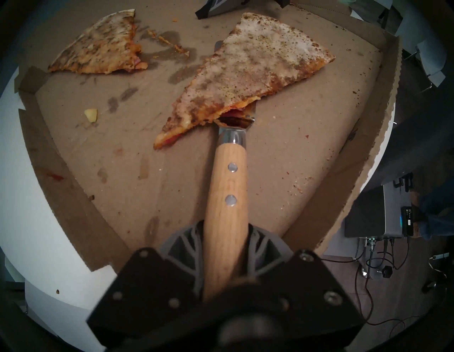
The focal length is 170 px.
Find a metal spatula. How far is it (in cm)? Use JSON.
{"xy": [227, 194], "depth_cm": 10.9}
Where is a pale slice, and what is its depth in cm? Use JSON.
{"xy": [248, 66], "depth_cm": 16.4}
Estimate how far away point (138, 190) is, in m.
0.14
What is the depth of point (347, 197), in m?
0.09
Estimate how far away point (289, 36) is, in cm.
17.9
